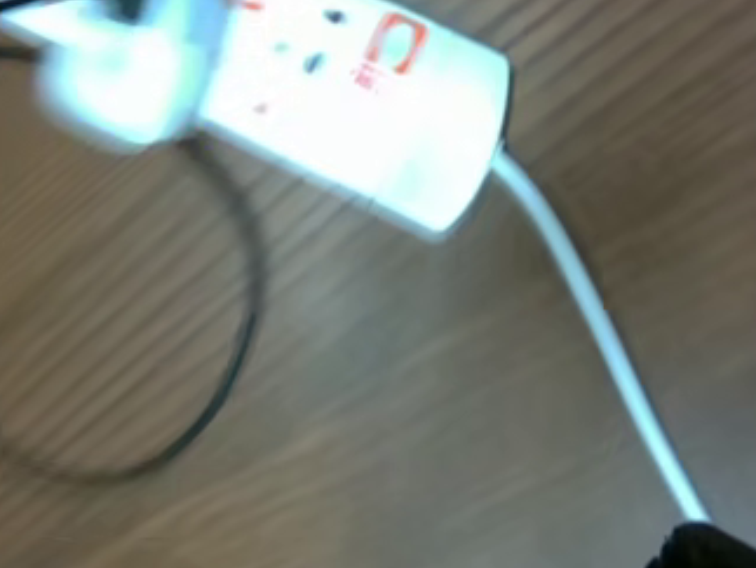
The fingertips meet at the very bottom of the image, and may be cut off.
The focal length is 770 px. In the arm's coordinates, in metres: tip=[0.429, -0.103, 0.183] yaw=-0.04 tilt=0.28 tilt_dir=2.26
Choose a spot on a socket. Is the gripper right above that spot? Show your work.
Socket: pixel (327, 95)
Spot straight below the gripper: (401, 249)
Gap right in the image ≈ -0.026 m
Gap up in the image ≈ 0.059 m
Image right, in the arm's axes = (cos(yaw), sin(yaw)) = (cos(-0.04), sin(-0.04)) = (0.999, -0.040)
Image up, in the arm's axes = (-sin(yaw), cos(yaw)) = (0.040, 0.999)
Move = gap right × image right + gap up × image up = -0.026 × (0.999, -0.040) + 0.059 × (0.040, 0.999) = (-0.024, 0.060) m
New position = tip + move = (0.429, -0.103) + (-0.024, 0.060) = (0.405, -0.043) m
Length of the move = √((-0.024)² + 0.060²) = 0.065 m
Lined up (within 0.02 m)? 0.065 ≥ 0.02, so no
